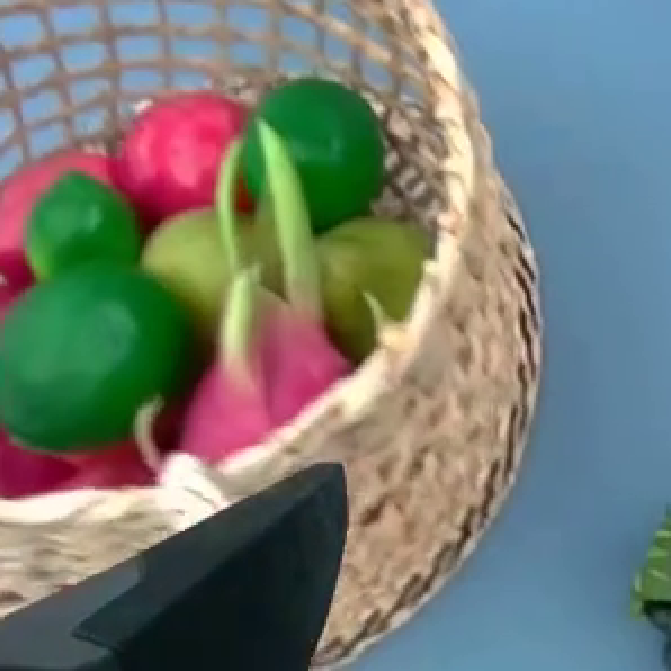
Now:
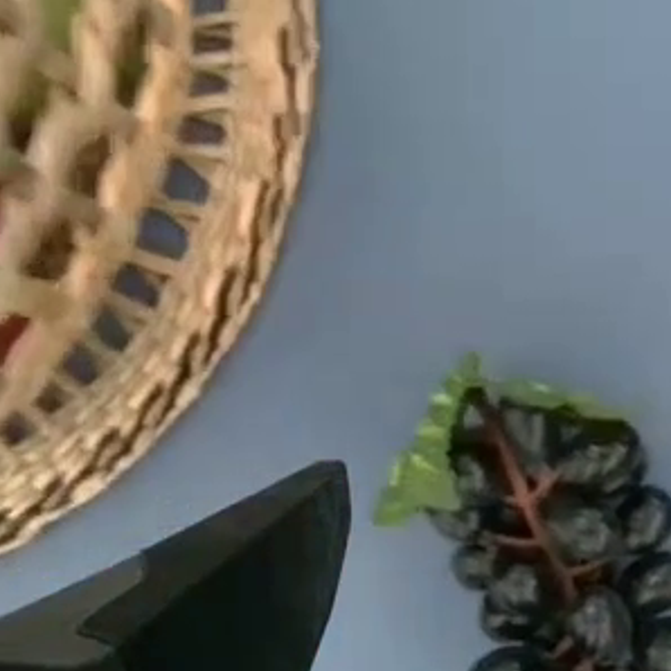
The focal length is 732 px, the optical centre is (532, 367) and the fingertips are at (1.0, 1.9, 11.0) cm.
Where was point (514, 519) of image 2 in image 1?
out of view
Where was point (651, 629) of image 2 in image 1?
out of view
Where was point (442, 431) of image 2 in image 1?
[668, 553]
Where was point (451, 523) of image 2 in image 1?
[665, 621]
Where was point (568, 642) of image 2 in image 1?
out of view
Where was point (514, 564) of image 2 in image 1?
out of view
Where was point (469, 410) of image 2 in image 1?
out of view
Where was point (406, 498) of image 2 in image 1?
[647, 598]
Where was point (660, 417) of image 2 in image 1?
out of view
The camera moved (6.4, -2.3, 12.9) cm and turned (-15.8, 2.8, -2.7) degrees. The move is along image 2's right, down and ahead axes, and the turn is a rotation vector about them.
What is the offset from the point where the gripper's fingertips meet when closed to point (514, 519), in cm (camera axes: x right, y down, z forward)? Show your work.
Same point in image 1: out of view, so can't triangulate
Depth by eye ≈ 20.3 cm
Right of the camera = (x − centre x) × depth / focal length = (514 − 532) × 20.3 / 732 = -0.5 cm
Down from the camera = (y − centre y) × depth / focal length = (519 − 367) × 20.3 / 732 = 4.2 cm
From the fingertips = (right, down, depth) − fingertips = (-0.5, 4.2, 20.3) − (1.0, 1.9, 11.0) = (-1.5, 2.3, 9.3) cm
If I closed now, would that point be between the fingertips? no
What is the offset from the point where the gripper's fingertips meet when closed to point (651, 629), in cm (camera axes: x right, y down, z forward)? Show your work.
Same point in image 1: out of view, so can't triangulate
Depth by eye ≈ 19.9 cm
Right of the camera = (x − centre x) × depth / focal length = (651 − 532) × 19.9 / 732 = 3.2 cm
Down from the camera = (y − centre y) × depth / focal length = (629 − 367) × 19.9 / 732 = 7.1 cm
From the fingertips = (right, down, depth) − fingertips = (3.2, 7.1, 19.9) − (1.0, 1.9, 11.0) = (2.2, 5.2, 8.9) cm
If I closed now, would that point be between the fingertips? no
